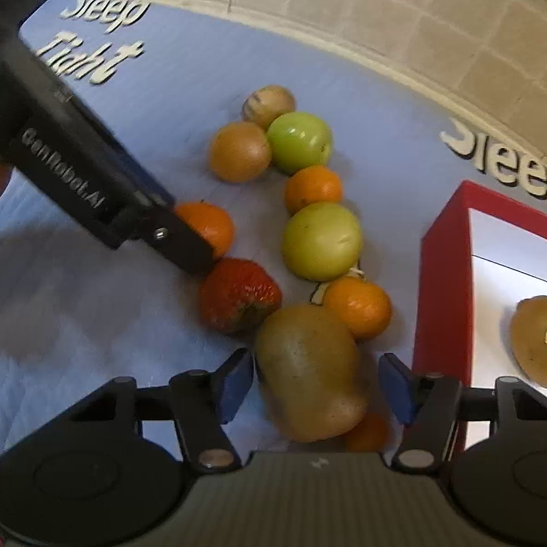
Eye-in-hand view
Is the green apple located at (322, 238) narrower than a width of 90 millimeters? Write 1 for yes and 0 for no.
1
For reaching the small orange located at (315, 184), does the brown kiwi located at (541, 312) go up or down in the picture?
up
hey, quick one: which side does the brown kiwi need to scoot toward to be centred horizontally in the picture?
left
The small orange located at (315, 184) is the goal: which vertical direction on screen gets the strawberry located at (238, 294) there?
up
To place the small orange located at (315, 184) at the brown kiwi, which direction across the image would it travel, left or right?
right
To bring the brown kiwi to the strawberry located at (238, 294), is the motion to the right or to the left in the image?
left
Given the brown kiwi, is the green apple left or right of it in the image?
left
